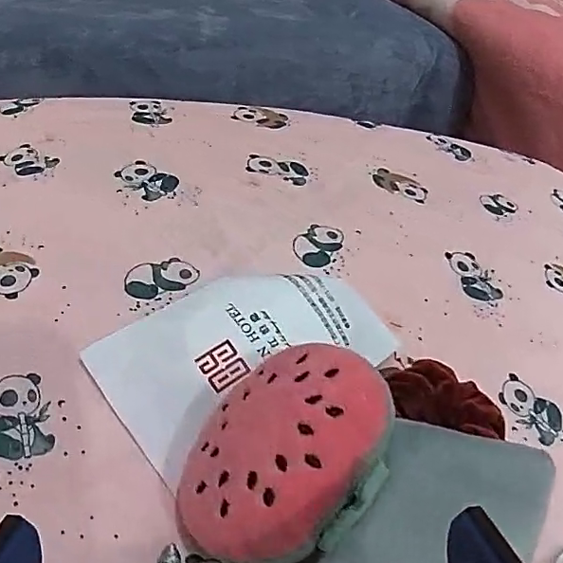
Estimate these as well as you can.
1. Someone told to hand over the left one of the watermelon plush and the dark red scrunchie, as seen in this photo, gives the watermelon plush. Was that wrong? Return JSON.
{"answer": "no"}
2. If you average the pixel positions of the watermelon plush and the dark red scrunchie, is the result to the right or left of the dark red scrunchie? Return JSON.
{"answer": "left"}
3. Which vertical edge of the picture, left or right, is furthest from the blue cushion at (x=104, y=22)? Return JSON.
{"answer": "right"}
